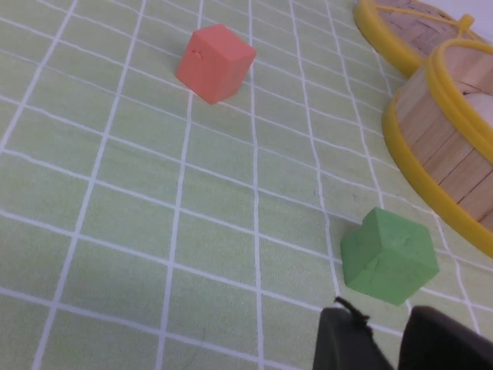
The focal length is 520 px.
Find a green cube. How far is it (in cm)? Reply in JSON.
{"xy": [389, 255], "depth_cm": 27.7}
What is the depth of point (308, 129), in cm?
39.7
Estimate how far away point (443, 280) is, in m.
0.334
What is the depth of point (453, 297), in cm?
32.6
